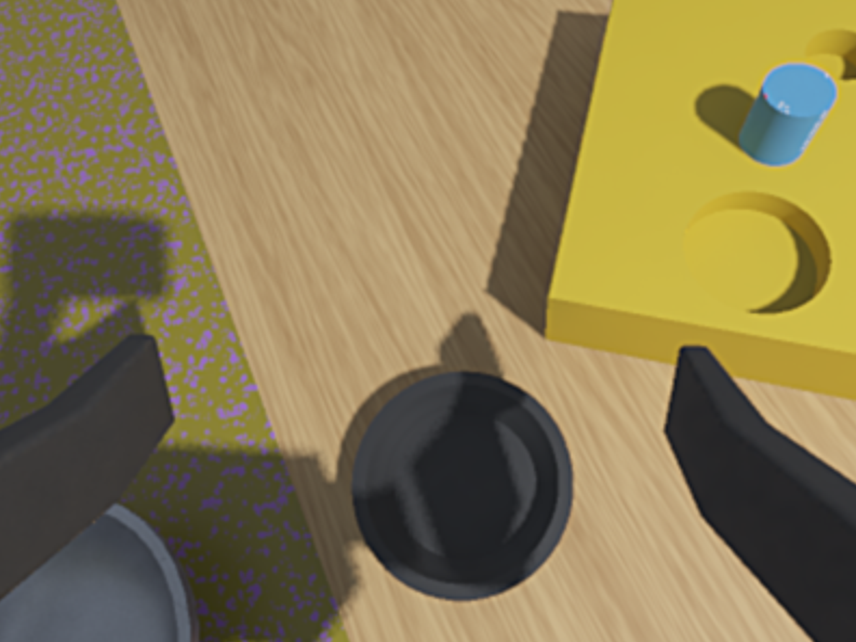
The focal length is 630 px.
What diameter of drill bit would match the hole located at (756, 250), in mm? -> about 38 millimeters
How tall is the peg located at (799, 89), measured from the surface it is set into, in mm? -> about 21 millimeters
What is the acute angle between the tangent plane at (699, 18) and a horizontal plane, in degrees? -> about 0 deg
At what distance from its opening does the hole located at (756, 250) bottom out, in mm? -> about 9 millimeters
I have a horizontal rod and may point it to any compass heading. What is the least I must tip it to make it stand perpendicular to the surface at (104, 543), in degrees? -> about 44 deg
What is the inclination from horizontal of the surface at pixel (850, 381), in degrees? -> about 90 deg
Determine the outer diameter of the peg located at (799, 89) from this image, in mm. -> about 18 millimeters
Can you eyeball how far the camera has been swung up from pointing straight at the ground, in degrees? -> about 24 deg
